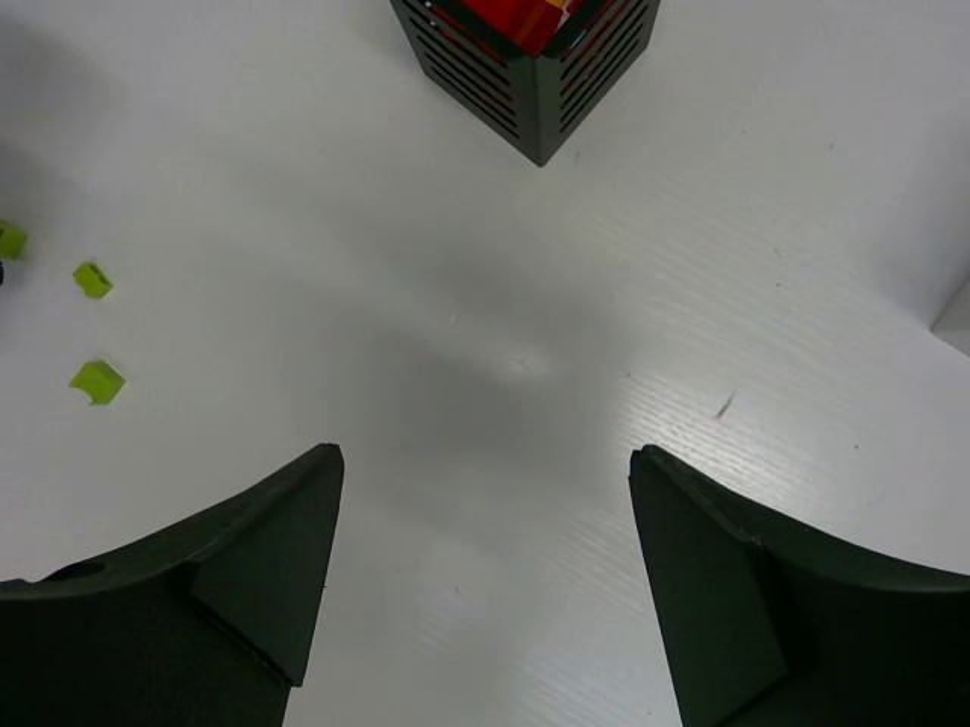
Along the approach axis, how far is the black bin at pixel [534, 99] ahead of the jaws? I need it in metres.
0.122 metres.

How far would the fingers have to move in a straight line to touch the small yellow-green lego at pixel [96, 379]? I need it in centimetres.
24.7 centimetres.

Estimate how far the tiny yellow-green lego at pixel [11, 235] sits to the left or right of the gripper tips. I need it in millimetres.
Left 244 millimetres.

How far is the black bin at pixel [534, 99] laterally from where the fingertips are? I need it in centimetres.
Right 1.7 centimetres.

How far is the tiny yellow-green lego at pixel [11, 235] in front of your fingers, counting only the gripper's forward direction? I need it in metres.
0.171 metres.

